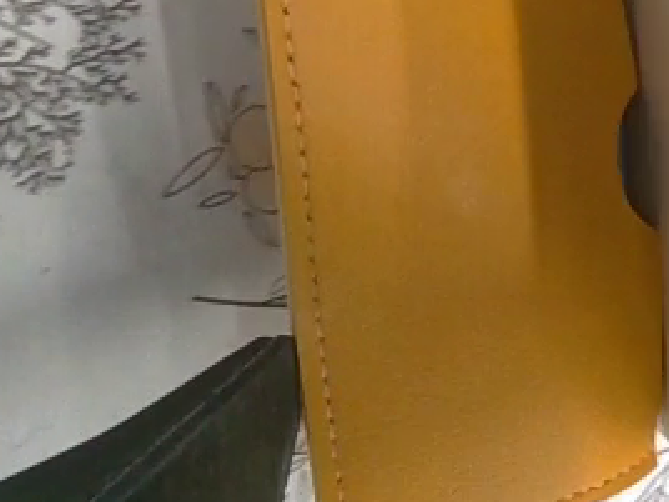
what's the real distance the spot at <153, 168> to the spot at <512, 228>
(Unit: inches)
2.0 in.
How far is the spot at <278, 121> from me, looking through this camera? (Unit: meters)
0.138 m.
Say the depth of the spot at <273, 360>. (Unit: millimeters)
142 mm.
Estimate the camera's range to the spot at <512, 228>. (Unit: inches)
5.8 in.
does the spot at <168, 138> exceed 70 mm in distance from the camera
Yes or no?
Yes.
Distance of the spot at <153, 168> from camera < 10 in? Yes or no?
Yes.
